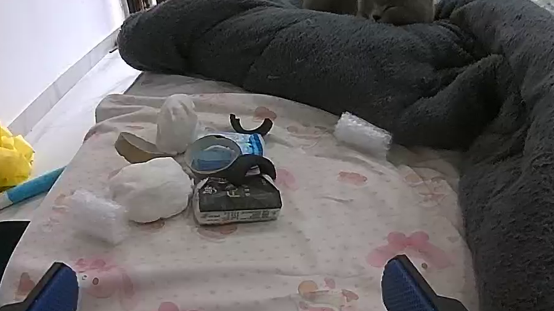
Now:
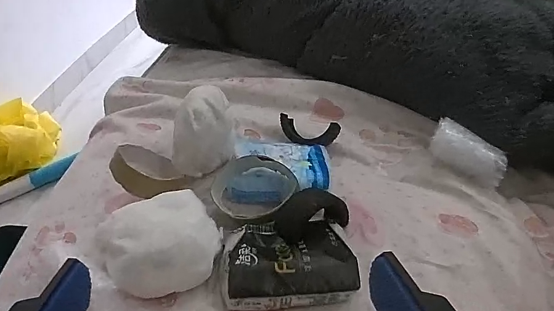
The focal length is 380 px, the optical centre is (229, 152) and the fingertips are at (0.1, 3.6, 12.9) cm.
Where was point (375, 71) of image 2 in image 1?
[298, 85]
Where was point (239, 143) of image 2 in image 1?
[201, 133]
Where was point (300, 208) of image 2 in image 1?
[243, 165]
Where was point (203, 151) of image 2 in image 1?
[177, 137]
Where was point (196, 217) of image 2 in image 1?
[175, 171]
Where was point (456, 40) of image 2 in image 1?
[354, 60]
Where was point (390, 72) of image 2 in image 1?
[308, 85]
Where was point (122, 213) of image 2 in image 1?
[127, 169]
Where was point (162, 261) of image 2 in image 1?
[155, 195]
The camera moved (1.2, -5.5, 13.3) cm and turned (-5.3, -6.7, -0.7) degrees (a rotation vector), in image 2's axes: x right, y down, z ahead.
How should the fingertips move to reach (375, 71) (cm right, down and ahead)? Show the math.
Same point in image 1: (298, 85)
Lens distortion: too large to triangulate
Depth by eye ≈ 32.5 cm
Right of the camera ≈ 13.5 cm
Down from the camera ≈ -7.5 cm
Offset = (right, down, depth) - fingertips = (13.5, -7.5, 32.5) - (0.1, 3.6, 12.9) = (13.4, -11.1, 19.6) cm
If I closed now, would that point be between the fingertips? no
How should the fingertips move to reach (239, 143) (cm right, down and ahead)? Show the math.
Same point in image 1: (201, 133)
Lens distortion: small
Without the rotation = (201, 133) rotated by (5.3, 6.7, 0.7) degrees = (246, 97)
Parallax in y = 97 - 143 = -46 px
Pixels from centre = 97 - 152 = -55 px
Depth = (focal length * move down - pixels from centre * move ahead) / parallax = (380 * (-5.5) - (-55) * 13.3) / (-46) = (-2090 - (-731.5)) / (-46) = -1358.5 / (-46) = 29.5 cm
Right of the camera = (x - centre x) * depth / focal length = (239 - 229) * 29.5 / 380 = 0.8 cm
Down from the camera = (y - centre y) * depth / focal length = (143 - 152) * 29.5 / 380 = -0.7 cm
Offset = (right, down, depth) - fingertips = (0.8, -0.7, 29.5) - (0.1, 3.6, 12.9) = (0.7, -4.3, 16.6) cm
If I closed now, would that point be between the fingertips? no
